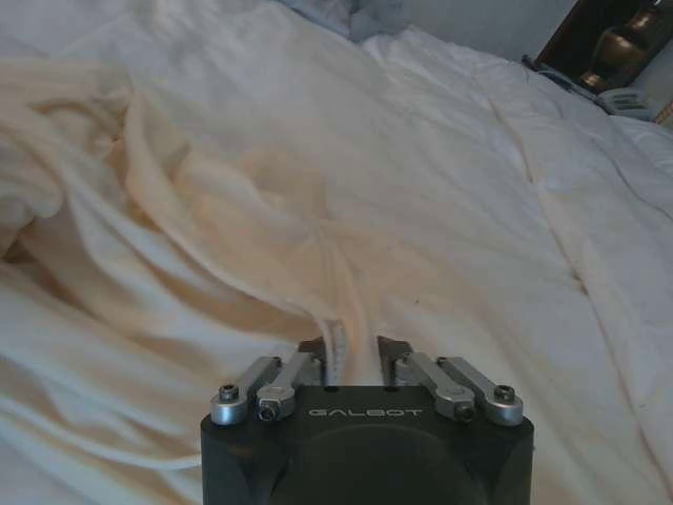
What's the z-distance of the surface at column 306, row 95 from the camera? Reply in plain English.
About 55.2 cm.
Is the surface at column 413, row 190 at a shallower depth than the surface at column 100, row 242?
No.
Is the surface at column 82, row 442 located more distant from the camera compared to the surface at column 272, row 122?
No.
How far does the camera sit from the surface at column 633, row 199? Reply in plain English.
Close to 63.5 cm.
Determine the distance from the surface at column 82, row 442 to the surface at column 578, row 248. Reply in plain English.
They're about 54.7 cm apart.
